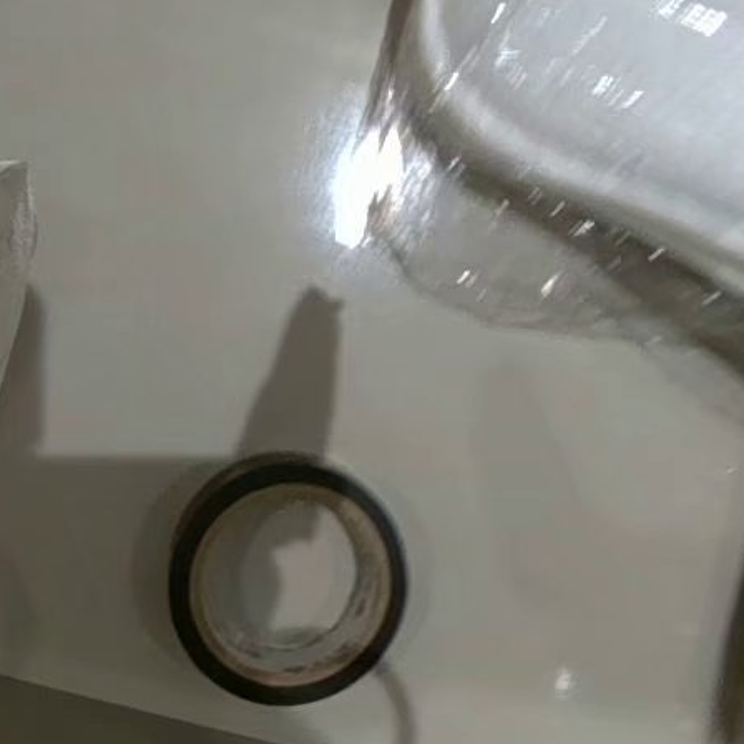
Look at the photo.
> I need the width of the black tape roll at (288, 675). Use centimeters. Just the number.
6.4
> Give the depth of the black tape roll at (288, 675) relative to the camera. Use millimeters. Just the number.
282
